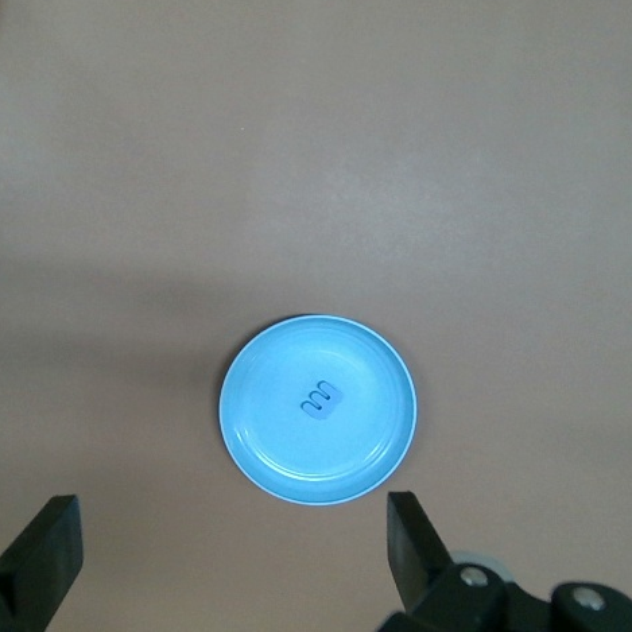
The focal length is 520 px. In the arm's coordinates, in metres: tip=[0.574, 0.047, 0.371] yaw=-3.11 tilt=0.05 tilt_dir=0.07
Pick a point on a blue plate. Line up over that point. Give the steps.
Blue plate: pixel (360, 376)
Where the gripper would land: (272, 328)
Offset right in the image ≈ 0.088 m
Offset up in the image ≈ -0.052 m
Image right, in the arm's axes = (cos(yaw), sin(yaw)) = (cos(-3.11), sin(-3.11)) = (-1.000, -0.032)
Image up, in the arm's axes = (-sin(yaw), cos(yaw)) = (0.032, -1.000)
Move = offset right × image right + offset up × image up = 0.088 × (-1.000, -0.032) + (-0.052) × (0.032, -1.000) = (-0.090, 0.049) m
Goal = tip + move = (0.574, 0.047) + (-0.090, 0.049) = (0.484, 0.096) m
Distance to move = √((-0.090)² + 0.049²) = 0.102 m
Lined up before the move (within 0.02 m)? 0.102 ≥ 0.02, so no
